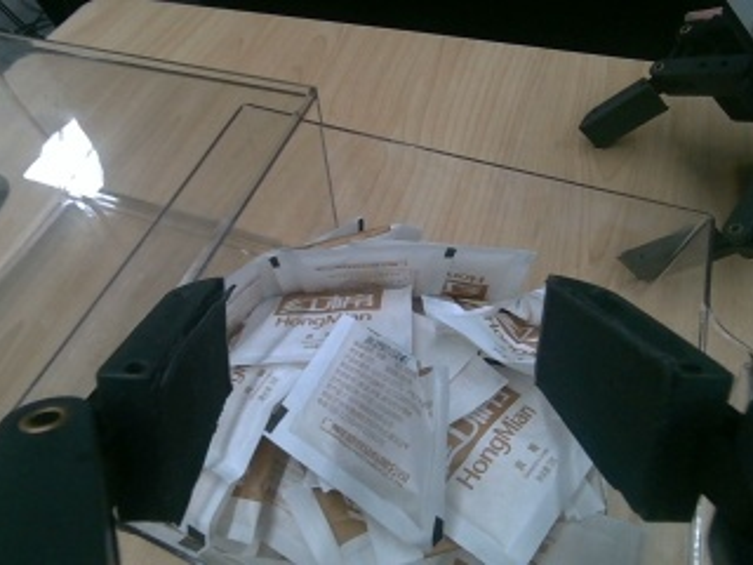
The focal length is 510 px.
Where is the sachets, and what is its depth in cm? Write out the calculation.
Pixel: (365, 394)
Edges: (341, 491), (423, 373)
Size in the image = sqrt((423 - 341)^2 + (491 - 373)^2) = 144 px
Real size ≈ 4.3 cm
Distance = focal length * real size / size in the image = 510 * 4.3 / 144 = 15.2 cm
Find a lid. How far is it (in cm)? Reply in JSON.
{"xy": [8, 222], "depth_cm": 29.4}
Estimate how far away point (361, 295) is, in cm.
20.4
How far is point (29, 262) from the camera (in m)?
0.298
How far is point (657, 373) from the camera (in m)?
0.072
